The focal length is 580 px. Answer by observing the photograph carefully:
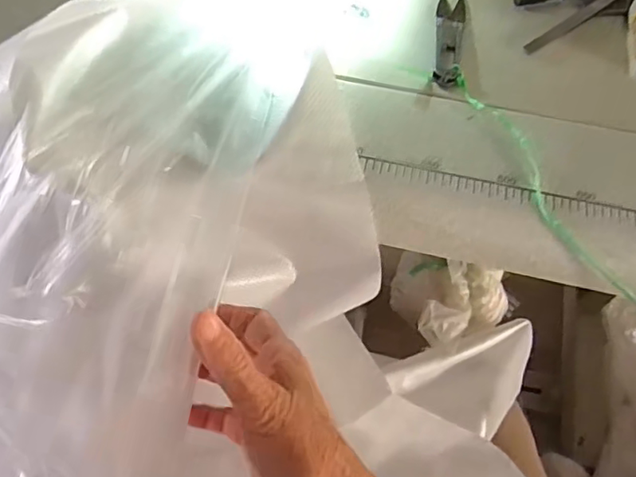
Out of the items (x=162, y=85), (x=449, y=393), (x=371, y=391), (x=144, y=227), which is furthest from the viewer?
(x=449, y=393)

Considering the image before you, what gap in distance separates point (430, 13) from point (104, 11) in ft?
0.800

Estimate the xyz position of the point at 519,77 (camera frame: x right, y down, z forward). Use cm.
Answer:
(14.4, -11.6, 41.7)

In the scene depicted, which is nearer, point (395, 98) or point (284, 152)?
point (284, 152)

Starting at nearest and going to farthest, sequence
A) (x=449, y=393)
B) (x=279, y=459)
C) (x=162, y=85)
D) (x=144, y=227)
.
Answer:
(x=279, y=459), (x=144, y=227), (x=162, y=85), (x=449, y=393)

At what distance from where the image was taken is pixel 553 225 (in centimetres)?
36.2

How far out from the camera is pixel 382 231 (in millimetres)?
374

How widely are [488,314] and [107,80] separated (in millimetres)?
372

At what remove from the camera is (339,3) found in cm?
45.1

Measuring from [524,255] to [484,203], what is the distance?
0.138 ft

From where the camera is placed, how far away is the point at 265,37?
0.423 m

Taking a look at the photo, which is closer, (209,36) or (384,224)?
(384,224)

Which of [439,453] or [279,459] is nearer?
[279,459]

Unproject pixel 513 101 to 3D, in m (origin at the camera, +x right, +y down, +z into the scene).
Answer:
(0.137, -0.096, 0.408)

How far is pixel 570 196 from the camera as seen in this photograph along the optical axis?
37.3 centimetres

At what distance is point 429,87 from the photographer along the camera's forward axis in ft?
1.349

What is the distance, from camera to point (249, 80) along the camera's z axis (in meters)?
0.398

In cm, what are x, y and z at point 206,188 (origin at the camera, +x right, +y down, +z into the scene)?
(-6.9, -3.1, 35.4)

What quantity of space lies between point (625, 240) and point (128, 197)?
305 mm

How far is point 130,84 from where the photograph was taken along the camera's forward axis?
0.382m

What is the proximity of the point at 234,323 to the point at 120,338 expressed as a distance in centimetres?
6.7

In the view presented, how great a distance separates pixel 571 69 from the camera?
41.6 cm

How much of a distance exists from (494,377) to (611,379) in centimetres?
49.3
